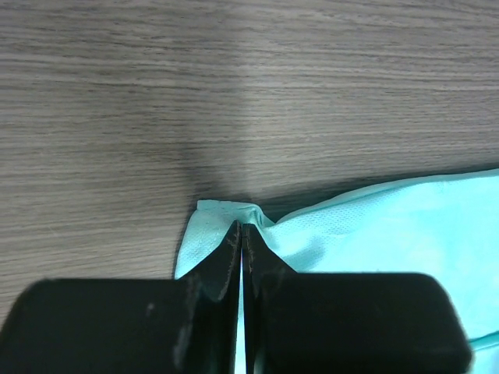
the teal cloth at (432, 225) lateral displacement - Right by 12.5 centimeters.
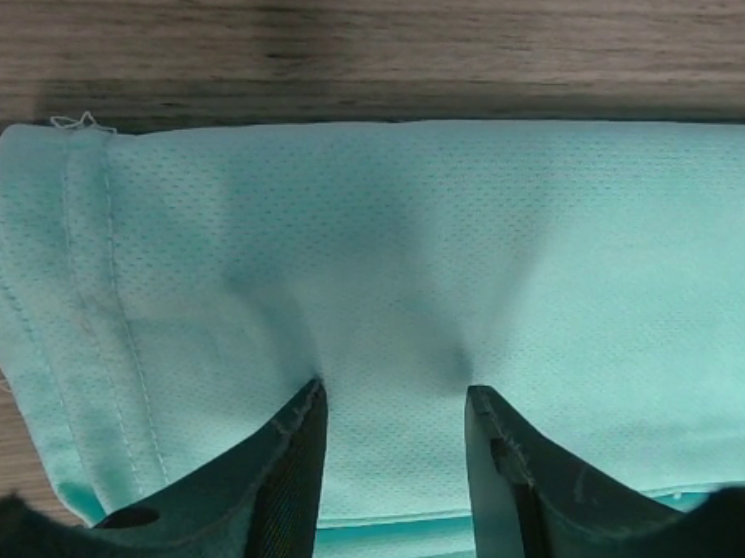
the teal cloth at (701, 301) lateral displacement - Right by 7.2 centimeters.
